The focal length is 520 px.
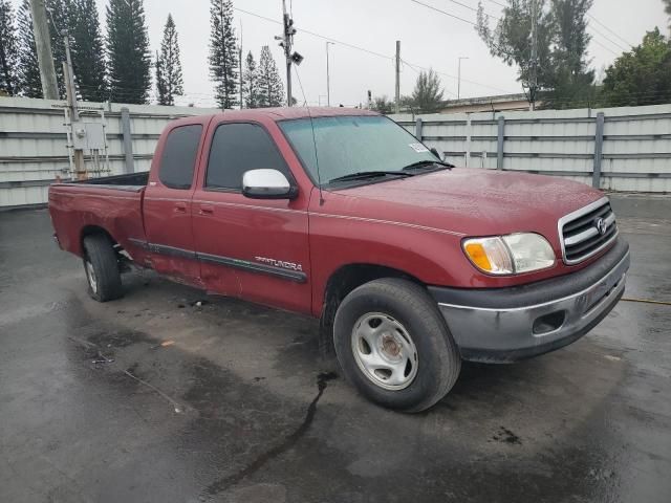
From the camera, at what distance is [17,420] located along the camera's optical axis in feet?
10.7

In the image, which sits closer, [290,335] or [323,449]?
[323,449]

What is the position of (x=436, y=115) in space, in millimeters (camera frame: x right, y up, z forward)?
(3360, 4509, 17297)

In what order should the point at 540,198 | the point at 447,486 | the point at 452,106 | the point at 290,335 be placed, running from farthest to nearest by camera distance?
the point at 452,106 → the point at 290,335 → the point at 540,198 → the point at 447,486

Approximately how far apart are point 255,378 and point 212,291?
992 mm

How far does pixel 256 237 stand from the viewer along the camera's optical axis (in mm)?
3768

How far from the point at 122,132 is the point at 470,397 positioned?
13495 millimetres

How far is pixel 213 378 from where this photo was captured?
3.76 meters

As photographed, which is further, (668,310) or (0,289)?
(0,289)

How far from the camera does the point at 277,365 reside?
3.95 metres

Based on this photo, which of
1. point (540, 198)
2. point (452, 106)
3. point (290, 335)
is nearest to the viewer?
point (540, 198)

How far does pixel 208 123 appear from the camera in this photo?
4387 millimetres

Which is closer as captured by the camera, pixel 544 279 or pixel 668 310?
pixel 544 279

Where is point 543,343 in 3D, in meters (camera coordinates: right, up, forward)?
(1.10, -0.48, 2.75)

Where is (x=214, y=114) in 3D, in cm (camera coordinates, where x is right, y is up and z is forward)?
(-102, 115, 439)

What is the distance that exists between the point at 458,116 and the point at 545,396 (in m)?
14.5

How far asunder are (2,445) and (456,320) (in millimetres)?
2667

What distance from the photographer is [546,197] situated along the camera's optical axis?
316 centimetres

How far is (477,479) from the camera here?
8.39 ft

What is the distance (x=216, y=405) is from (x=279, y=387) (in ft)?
1.46

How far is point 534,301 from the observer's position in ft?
8.79

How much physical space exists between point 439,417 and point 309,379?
3.25 feet

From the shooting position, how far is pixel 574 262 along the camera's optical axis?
9.59 feet
